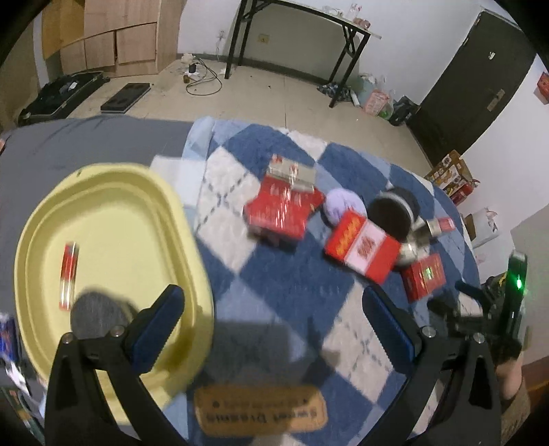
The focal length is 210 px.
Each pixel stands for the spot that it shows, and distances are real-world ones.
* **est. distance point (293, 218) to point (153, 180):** 14.5 cm
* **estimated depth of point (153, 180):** 18.8 cm
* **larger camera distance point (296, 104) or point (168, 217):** point (296, 104)
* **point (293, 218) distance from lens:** 19.1 cm
